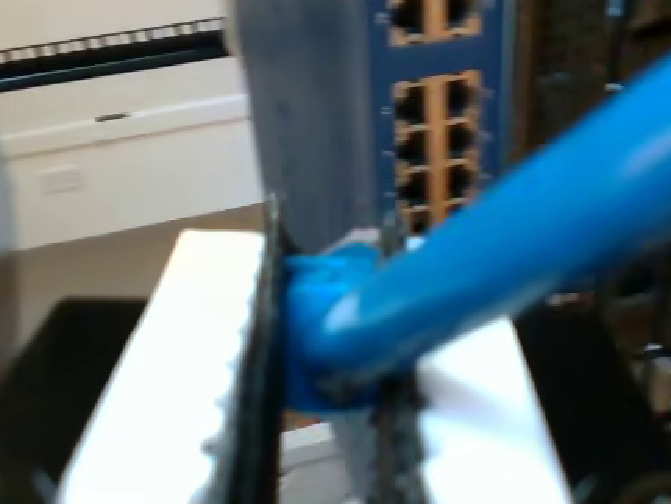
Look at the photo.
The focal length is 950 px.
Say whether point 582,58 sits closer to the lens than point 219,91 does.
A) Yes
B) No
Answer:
A
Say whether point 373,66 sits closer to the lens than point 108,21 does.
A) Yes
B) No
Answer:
A
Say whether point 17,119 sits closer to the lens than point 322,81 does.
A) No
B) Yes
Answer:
A
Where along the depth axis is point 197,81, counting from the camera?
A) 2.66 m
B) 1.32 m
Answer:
A
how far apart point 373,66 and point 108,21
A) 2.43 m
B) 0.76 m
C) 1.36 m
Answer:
A
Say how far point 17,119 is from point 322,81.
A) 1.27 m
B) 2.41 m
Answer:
B
